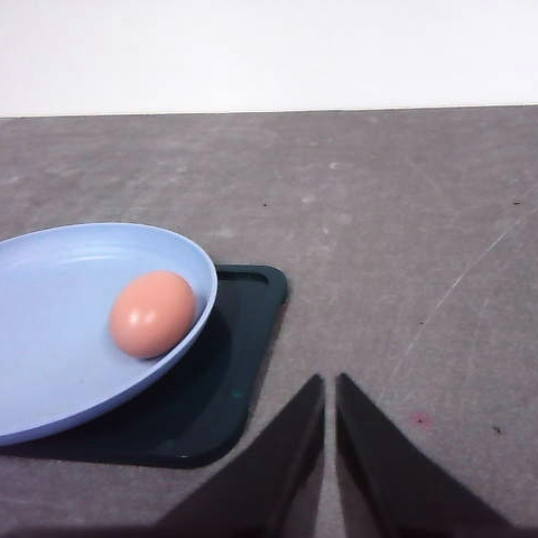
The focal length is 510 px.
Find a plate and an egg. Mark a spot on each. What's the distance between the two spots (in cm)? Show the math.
Plate: at (43, 369), depth ≈ 29.6 cm
Egg: at (152, 311), depth ≈ 27.9 cm
Gap in the image plane ≈ 7.8 cm
Depth gap = 29.6 - 27.9 = 1.7 cm
Total distance = sqrt(gap in the image plane^2 + depth gap^2) = sqrt(7.8^2 + 1.7^2) = 8.0 cm
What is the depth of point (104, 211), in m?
0.48
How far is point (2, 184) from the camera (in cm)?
54.8
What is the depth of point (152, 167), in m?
0.57
